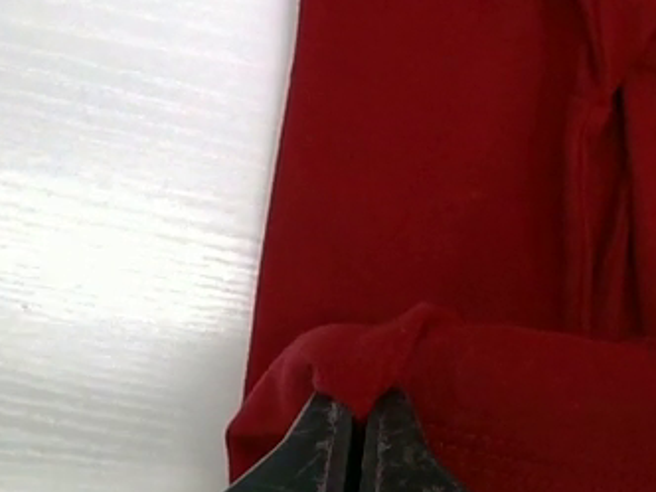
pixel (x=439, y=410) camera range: 15.0cm
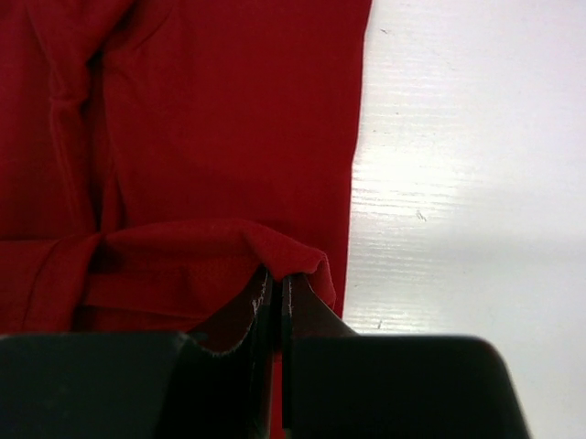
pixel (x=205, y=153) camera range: 18.5cm
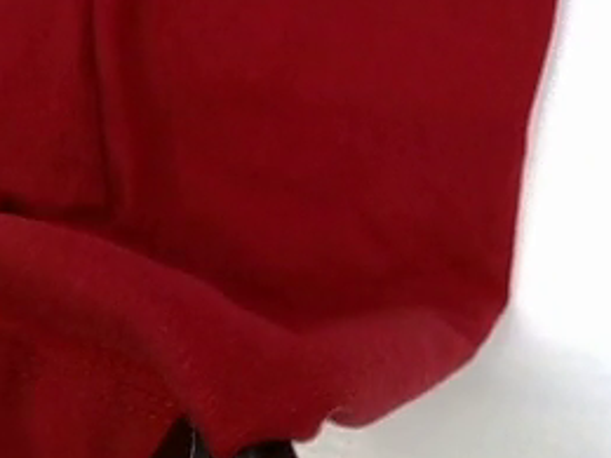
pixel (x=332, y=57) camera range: 25.9cm
